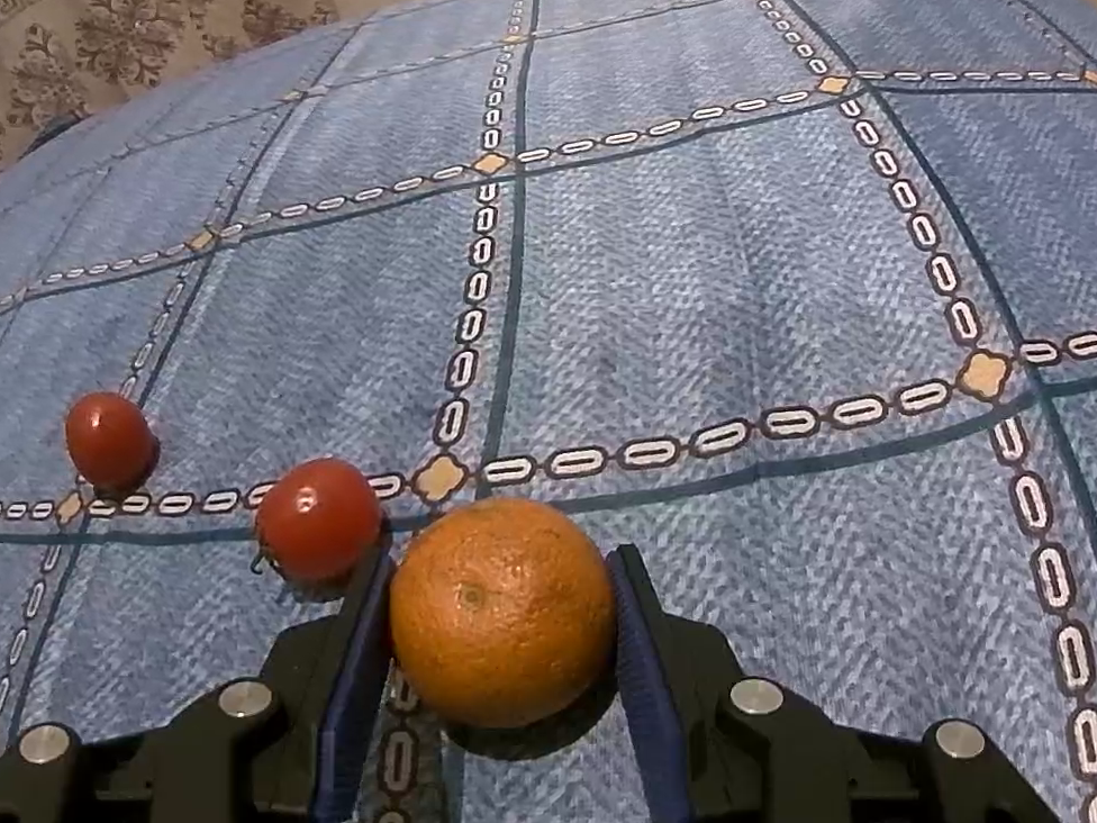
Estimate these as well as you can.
Q1. If the camera turned away from the red tomato seen at <323, 513> by mistake, from which edge of the view would the red tomato seen at <323, 513> leave, left or right?
A1. left

Q2. Suppose a caption reads 'the orange seen at <497, 594> appears on the right side of the red tomato seen at <323, 513>'. Is the caption correct?
A2. yes

